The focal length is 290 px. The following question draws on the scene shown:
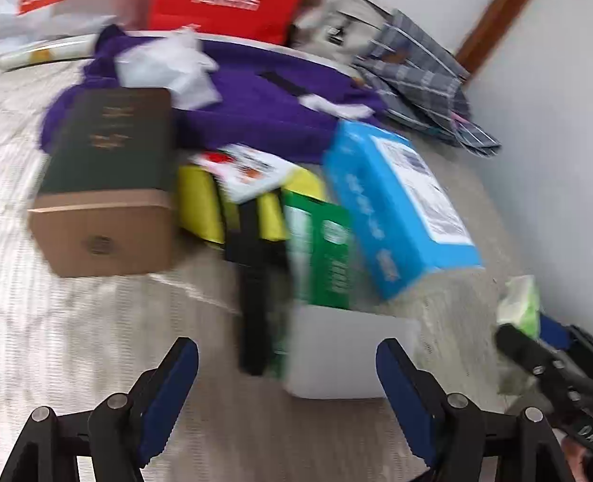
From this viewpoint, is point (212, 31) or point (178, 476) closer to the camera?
point (178, 476)

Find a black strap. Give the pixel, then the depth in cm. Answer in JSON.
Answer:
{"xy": [254, 278], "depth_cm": 17.6}

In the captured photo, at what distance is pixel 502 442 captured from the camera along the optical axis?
0.169ft

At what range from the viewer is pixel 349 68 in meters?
0.425

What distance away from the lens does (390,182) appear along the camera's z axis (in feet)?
0.697

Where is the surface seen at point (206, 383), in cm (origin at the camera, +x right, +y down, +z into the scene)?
(-5.0, 7.8, 14.2)

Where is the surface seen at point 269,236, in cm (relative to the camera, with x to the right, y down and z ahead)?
(-1.8, -0.3, 19.3)

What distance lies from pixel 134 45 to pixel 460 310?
1.635 ft

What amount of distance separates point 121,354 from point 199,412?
0.054 meters

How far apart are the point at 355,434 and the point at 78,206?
203mm

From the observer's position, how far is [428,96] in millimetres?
356

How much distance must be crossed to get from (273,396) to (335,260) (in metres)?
0.099

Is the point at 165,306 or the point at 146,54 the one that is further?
the point at 146,54

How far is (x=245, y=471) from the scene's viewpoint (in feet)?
0.396

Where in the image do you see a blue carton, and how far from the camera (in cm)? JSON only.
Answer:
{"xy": [401, 207], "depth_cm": 20.0}

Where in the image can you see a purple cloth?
(254, 112)

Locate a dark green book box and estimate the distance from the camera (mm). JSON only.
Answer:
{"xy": [108, 179], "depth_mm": 116}

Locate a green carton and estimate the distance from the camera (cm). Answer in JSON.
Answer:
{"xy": [325, 254], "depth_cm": 19.7}

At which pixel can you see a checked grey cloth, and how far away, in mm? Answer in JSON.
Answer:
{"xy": [425, 79], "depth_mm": 345}

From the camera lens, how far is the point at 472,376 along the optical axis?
22.1 centimetres

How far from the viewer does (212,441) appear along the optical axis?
0.125m

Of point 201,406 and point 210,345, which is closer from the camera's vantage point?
point 201,406

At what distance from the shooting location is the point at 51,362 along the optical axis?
4.29 inches
